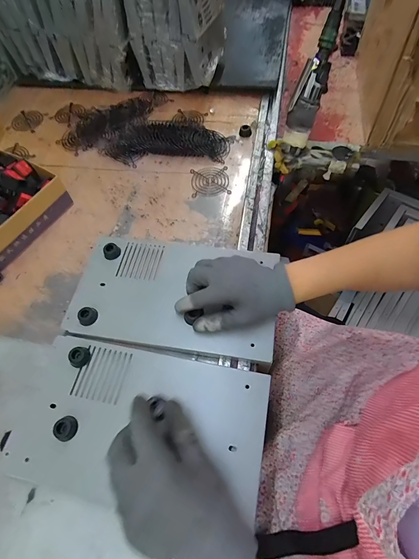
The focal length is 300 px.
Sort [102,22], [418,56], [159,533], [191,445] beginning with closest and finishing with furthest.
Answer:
1. [159,533]
2. [191,445]
3. [418,56]
4. [102,22]

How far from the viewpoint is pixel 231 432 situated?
32.7 cm

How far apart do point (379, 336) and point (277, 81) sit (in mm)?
554

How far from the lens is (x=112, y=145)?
573mm

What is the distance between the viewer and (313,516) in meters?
0.360

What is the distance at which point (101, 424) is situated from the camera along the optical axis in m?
0.339

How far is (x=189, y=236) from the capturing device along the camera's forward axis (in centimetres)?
48.1

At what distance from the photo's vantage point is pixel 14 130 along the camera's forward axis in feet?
2.043

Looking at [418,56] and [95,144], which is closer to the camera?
[418,56]

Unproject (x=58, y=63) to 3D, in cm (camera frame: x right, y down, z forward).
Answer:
(-33.3, -47.5, 66.8)

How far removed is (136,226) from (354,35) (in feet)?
2.277

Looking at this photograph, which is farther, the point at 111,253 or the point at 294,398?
the point at 294,398

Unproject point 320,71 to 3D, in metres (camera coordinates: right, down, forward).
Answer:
(0.170, -0.318, 0.465)

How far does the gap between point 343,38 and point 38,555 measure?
1.045 m

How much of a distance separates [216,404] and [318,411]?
0.186 metres

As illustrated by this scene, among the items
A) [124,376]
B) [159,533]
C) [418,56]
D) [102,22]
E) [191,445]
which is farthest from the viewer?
[102,22]

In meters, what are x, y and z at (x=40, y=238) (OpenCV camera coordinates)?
(-0.272, -0.067, 0.488)

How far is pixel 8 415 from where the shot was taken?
361mm

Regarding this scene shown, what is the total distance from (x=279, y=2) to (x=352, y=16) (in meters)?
0.187

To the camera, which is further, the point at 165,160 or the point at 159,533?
the point at 165,160

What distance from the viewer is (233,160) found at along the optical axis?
557 millimetres

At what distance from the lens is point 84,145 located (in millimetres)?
592
